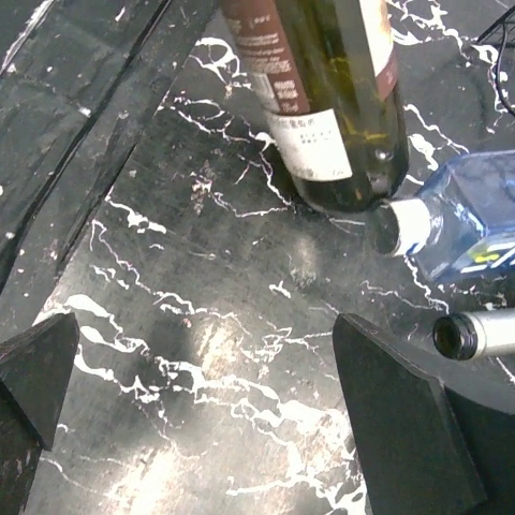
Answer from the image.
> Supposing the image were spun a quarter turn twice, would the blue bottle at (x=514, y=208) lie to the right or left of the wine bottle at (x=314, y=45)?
Left.
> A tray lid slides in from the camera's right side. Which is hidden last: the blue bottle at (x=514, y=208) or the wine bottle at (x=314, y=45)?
The wine bottle.
